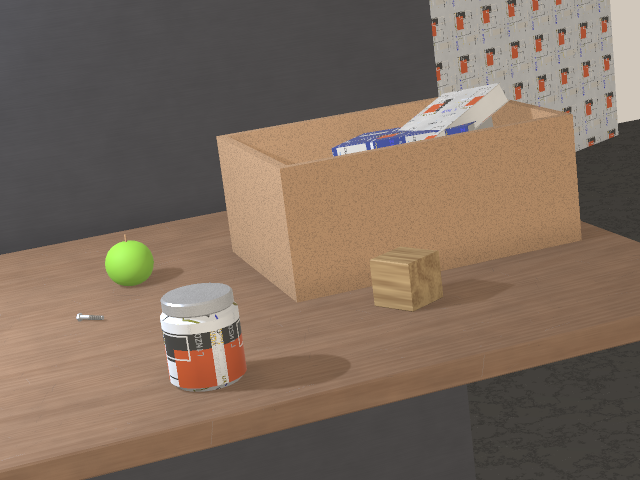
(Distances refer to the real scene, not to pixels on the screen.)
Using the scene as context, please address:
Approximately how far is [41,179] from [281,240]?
1.881 feet

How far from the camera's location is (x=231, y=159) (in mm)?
1812

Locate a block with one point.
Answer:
(406, 278)

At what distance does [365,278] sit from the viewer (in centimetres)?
166.0

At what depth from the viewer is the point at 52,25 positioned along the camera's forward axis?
2020 millimetres

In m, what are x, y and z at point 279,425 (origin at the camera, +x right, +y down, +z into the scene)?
(-0.041, 0.186, 1.324)

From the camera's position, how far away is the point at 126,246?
1777 millimetres

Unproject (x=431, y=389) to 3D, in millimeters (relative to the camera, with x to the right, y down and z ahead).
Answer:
(116, 155, 1374)

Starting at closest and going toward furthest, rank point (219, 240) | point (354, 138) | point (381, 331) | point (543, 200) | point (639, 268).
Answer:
point (381, 331) → point (639, 268) → point (543, 200) → point (354, 138) → point (219, 240)

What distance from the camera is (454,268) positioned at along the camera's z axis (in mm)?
1697

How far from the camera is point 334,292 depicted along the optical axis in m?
1.650

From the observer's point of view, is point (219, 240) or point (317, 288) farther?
point (219, 240)

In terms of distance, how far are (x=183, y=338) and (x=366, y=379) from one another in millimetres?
192

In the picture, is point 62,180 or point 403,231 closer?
point 403,231

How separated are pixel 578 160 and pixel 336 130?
4.504 m

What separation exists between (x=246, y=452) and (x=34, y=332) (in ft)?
2.338

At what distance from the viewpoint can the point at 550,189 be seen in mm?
1721

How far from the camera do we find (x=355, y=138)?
185.5 cm
